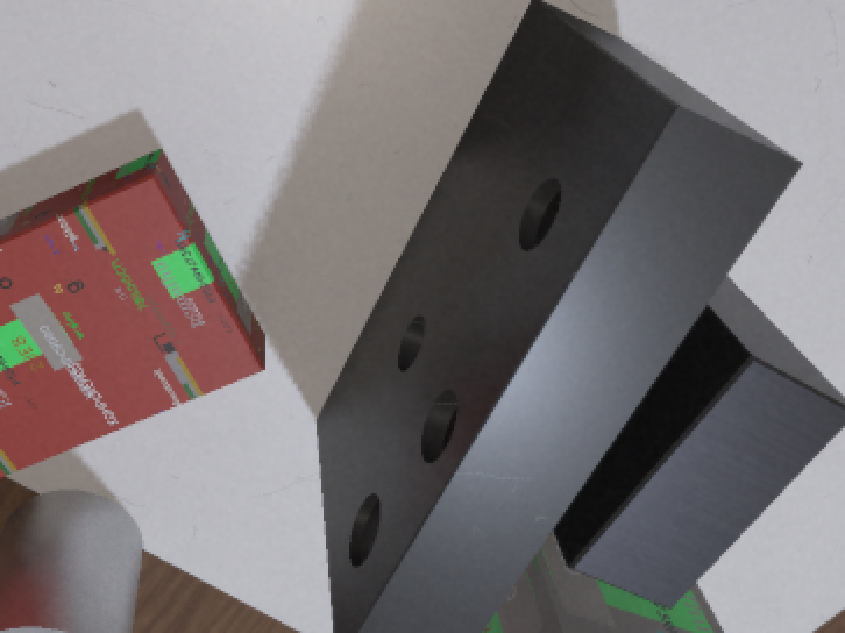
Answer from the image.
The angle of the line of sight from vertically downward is 30 deg.
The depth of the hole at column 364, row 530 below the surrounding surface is 0.3 centimeters.
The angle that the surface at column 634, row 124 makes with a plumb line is 0 deg.
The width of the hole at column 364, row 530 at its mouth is 1.7 centimeters.
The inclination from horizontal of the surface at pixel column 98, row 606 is 89 deg.
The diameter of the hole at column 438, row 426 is 1.6 centimeters.
